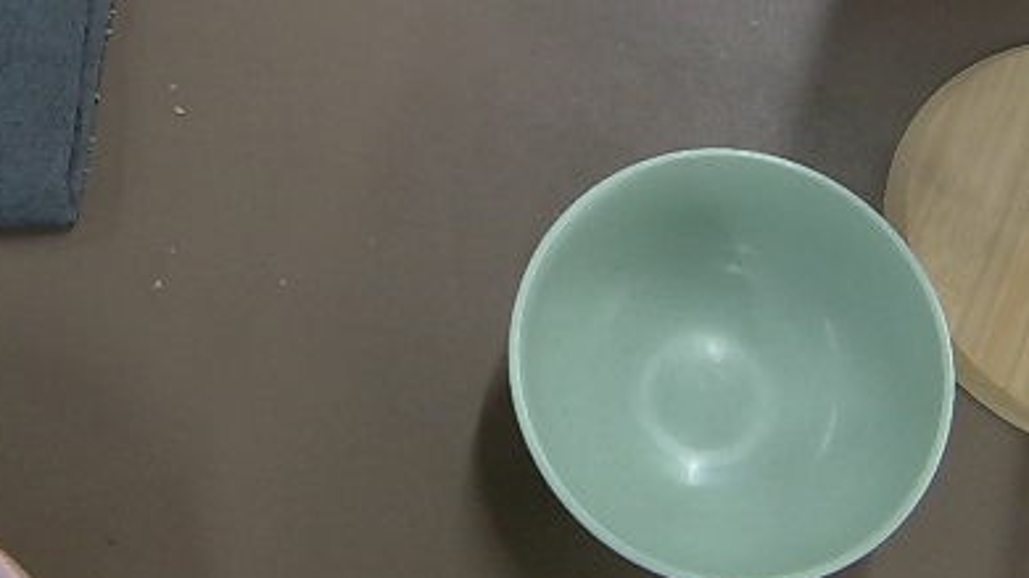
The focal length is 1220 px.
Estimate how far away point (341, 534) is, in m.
0.411
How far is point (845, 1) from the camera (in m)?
0.475
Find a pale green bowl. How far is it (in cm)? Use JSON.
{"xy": [732, 344], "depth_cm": 41.7}
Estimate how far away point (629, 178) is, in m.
0.394
